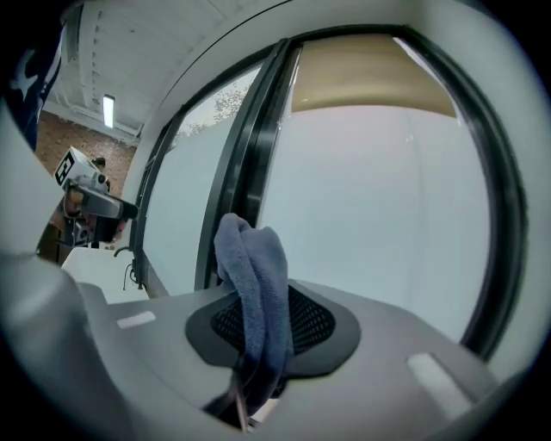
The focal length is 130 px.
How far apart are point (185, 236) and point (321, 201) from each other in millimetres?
671

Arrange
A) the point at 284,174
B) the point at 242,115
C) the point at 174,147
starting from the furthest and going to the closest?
the point at 174,147 > the point at 242,115 > the point at 284,174

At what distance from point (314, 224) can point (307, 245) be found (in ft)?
0.173

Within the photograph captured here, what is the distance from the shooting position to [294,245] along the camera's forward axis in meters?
0.317

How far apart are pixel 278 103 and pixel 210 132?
1.811ft

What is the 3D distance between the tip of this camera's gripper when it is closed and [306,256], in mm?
213

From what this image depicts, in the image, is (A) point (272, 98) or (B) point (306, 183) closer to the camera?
(B) point (306, 183)

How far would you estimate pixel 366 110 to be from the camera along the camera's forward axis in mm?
272

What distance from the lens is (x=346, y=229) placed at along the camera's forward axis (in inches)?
10.55

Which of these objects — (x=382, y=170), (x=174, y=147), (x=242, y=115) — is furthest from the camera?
(x=174, y=147)

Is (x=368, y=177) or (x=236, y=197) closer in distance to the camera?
(x=368, y=177)

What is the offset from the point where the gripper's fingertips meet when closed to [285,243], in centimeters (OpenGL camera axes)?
(3.2, -1.5, -22.3)

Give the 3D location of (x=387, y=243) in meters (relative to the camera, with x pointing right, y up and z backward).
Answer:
(0.237, -0.056, -0.221)

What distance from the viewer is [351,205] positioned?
0.886 feet

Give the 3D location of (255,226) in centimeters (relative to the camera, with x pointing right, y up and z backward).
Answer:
(-6.0, -2.9, -37.1)

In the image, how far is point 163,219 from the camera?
804 mm

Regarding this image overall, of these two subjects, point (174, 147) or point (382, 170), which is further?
point (174, 147)

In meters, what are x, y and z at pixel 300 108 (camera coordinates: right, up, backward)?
(0.088, 0.381, -0.374)

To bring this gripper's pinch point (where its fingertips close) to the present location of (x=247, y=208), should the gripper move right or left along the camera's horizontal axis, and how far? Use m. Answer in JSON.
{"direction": "left", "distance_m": 0.079}

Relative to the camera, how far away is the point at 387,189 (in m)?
0.235

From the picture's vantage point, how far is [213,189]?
410 millimetres

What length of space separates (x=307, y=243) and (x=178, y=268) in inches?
28.35

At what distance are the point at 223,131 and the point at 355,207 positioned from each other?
77.6cm

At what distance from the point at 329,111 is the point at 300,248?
1.409 ft

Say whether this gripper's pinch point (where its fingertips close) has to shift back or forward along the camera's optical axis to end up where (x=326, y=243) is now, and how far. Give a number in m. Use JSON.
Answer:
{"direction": "forward", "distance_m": 0.176}

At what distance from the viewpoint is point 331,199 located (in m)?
0.294

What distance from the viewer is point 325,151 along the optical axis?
0.319 metres
